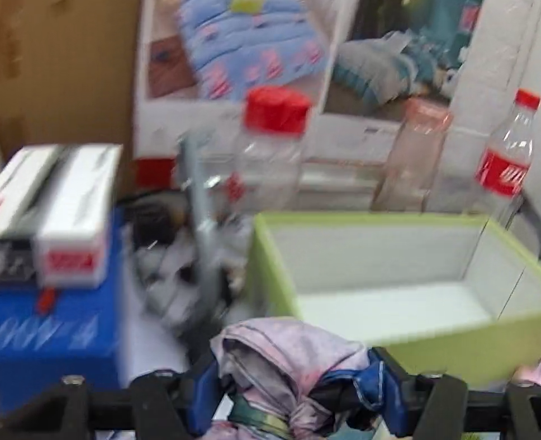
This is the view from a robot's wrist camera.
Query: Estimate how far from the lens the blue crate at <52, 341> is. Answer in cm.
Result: 21.1cm
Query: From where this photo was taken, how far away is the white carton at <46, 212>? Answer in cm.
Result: 24.6cm
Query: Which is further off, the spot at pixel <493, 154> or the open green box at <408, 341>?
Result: The spot at pixel <493, 154>
